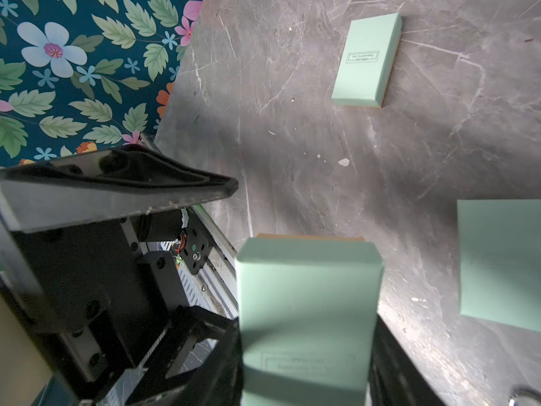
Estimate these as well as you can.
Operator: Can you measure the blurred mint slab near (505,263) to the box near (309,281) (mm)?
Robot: 159 millimetres
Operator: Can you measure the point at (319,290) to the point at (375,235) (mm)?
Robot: 171 millimetres
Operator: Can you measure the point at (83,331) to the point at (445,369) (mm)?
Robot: 256 millimetres
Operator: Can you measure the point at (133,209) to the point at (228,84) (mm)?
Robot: 364 millimetres
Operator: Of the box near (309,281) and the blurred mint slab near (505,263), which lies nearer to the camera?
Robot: The box
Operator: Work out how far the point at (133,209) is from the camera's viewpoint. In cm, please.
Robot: 10.8 centimetres
